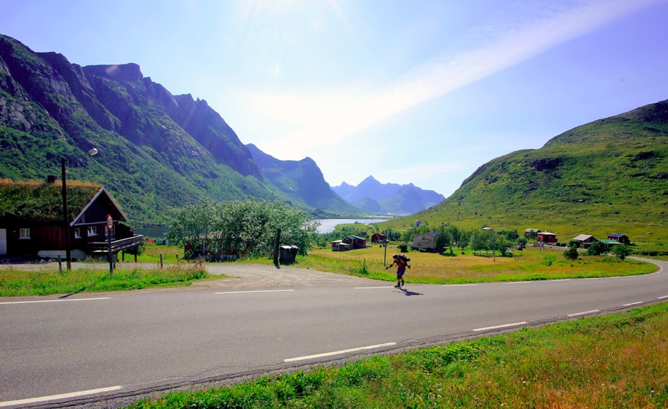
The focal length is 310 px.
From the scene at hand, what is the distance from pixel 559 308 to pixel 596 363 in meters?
6.68

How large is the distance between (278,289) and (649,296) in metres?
20.0

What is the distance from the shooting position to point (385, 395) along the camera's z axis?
17.1 ft

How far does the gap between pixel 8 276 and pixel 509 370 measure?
1773 cm

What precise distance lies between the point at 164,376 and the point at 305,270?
1331cm

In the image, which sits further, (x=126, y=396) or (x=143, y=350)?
(x=143, y=350)

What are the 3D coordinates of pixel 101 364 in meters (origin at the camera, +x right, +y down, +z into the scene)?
(-4.33, 2.98, 5.76)

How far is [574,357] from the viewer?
7117mm

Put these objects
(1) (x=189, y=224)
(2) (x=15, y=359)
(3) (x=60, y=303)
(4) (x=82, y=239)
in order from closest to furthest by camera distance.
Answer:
(2) (x=15, y=359) → (3) (x=60, y=303) → (4) (x=82, y=239) → (1) (x=189, y=224)

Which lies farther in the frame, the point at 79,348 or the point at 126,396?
the point at 79,348

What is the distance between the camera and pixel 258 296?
11.2 m

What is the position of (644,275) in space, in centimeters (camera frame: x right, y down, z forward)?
(3006, 681, 2991)

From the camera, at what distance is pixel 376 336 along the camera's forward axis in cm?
809

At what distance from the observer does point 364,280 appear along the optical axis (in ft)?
53.6

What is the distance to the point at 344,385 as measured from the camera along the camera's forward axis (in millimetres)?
5438

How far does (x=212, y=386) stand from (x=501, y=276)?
2163 centimetres

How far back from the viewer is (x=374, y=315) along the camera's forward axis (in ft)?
32.5

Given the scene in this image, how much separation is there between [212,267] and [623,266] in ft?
151

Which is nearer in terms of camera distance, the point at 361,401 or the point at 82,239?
the point at 361,401

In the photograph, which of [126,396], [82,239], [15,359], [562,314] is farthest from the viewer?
[82,239]

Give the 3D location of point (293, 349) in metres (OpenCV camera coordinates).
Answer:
(-0.91, 3.25, 6.94)

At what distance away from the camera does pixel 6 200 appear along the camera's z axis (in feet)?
90.4

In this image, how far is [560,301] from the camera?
553 inches
